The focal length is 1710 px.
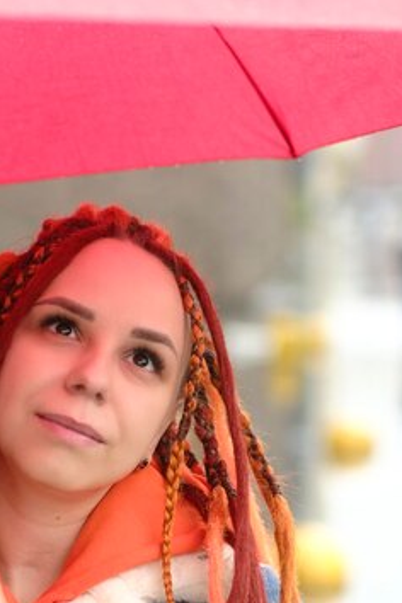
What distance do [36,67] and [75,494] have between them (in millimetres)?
774

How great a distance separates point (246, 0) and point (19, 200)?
19078 millimetres

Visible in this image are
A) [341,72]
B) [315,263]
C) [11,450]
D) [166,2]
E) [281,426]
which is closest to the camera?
[166,2]

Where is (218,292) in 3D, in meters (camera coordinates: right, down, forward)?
(0.24, -0.13, 22.97)

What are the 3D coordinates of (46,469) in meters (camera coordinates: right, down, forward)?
(-0.19, 0.21, 2.10)

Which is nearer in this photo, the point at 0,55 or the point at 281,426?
the point at 0,55

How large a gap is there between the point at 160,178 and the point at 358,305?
6.20 meters

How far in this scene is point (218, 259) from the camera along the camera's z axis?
22.9 metres

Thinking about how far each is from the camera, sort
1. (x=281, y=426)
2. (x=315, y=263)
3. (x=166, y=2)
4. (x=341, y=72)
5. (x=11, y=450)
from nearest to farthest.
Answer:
(x=166, y=2) → (x=11, y=450) → (x=341, y=72) → (x=281, y=426) → (x=315, y=263)

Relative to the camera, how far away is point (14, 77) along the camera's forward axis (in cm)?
266

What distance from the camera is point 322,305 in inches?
1062

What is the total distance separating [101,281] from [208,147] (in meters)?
0.65

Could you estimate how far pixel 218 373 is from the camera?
230 centimetres

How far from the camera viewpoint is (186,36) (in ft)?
8.77

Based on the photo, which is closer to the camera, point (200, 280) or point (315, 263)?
point (200, 280)

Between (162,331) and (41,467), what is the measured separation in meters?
0.23

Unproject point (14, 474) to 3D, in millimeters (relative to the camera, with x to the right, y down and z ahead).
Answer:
(-237, 220, 2164)

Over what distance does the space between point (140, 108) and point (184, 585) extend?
0.88 meters

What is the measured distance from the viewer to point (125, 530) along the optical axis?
215cm

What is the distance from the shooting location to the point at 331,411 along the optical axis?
13.8 meters

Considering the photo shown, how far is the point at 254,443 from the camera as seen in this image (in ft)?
7.70

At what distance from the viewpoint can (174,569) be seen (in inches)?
84.6

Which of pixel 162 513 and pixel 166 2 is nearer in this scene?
pixel 166 2
